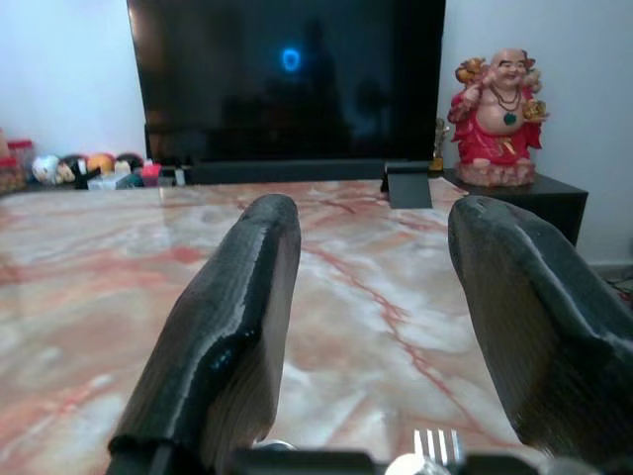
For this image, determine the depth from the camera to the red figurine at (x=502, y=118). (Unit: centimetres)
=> 136.3 centimetres.
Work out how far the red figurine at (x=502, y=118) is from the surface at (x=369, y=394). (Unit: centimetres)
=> 137.6 centimetres.
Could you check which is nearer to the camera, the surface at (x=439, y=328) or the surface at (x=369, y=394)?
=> The surface at (x=369, y=394).
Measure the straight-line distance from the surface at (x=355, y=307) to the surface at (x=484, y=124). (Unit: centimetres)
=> 127.6 centimetres.
